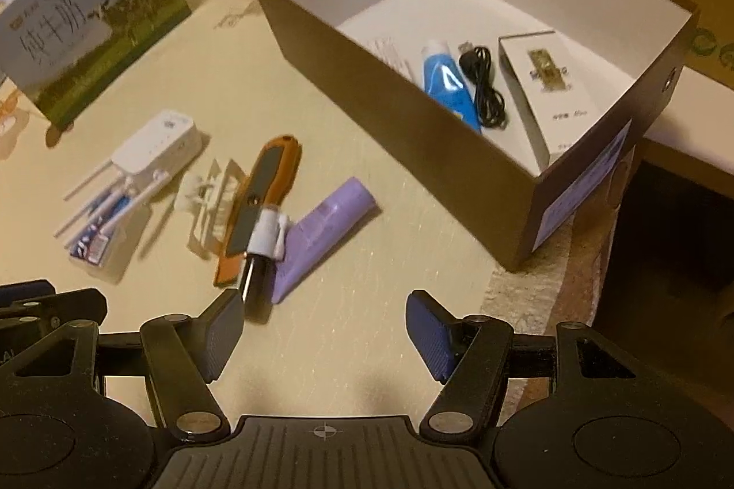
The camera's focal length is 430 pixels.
> Were the wrist camera rolled upside down about its lens axis, would the purple tube at (311, 240) show up to the left or right of the blue tube at (445, 84)? Answer in JSON.
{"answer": "right"}
> If the blue tube at (445, 84) is towed to the left on screen, is it being pulled toward the purple tube at (311, 240)? Answer in JSON.
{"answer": "yes"}
